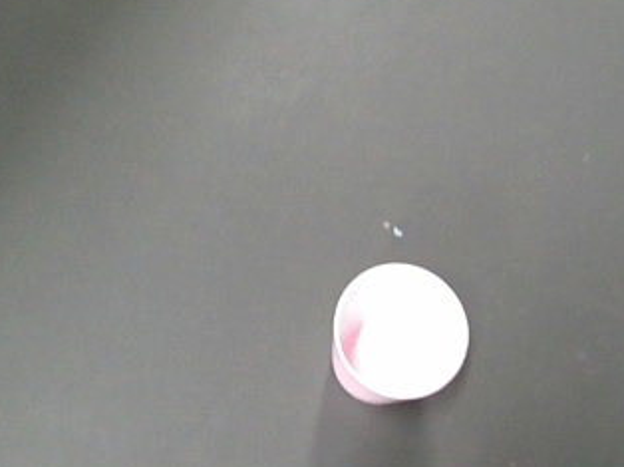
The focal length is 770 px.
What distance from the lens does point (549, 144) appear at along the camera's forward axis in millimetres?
566

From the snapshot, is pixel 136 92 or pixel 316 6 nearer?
pixel 136 92

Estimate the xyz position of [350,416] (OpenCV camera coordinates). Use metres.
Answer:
(0.024, 0.115, 0.480)

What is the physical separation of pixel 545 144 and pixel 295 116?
7.26 inches

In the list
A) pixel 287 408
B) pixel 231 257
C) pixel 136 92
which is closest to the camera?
pixel 287 408

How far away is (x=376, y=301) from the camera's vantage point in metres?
0.459

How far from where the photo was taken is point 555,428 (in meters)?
0.490

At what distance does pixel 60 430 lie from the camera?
0.461m

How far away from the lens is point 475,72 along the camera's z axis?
58.0cm

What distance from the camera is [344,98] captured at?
1.837 ft

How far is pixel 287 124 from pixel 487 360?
0.211 m

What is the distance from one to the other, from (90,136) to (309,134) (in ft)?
0.454

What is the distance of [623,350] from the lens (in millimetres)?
515

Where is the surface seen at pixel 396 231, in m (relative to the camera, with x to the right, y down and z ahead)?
(0.058, -0.001, 0.528)

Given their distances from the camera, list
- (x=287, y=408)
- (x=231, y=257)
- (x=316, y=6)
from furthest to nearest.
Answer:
1. (x=316, y=6)
2. (x=231, y=257)
3. (x=287, y=408)

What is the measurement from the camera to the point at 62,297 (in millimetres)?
490

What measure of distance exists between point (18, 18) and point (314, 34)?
0.190m

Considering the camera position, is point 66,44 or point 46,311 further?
point 66,44

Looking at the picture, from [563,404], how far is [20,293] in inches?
13.70

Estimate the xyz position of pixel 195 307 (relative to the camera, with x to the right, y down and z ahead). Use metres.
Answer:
(-0.070, 0.047, 0.496)

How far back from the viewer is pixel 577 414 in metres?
0.494

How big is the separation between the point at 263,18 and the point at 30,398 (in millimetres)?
297
